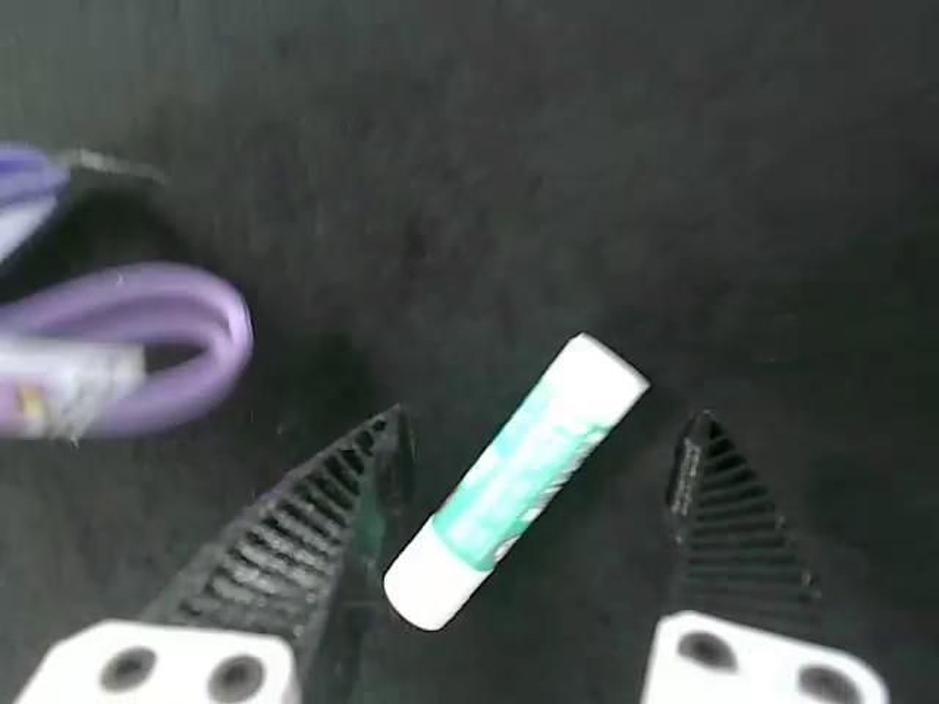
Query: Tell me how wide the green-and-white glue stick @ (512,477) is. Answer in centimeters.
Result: Approximately 1.9 centimeters.
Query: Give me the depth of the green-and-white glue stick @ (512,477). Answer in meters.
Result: Approximately 0.158 meters.
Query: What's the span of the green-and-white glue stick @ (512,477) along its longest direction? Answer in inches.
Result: Approximately 3.2 inches.
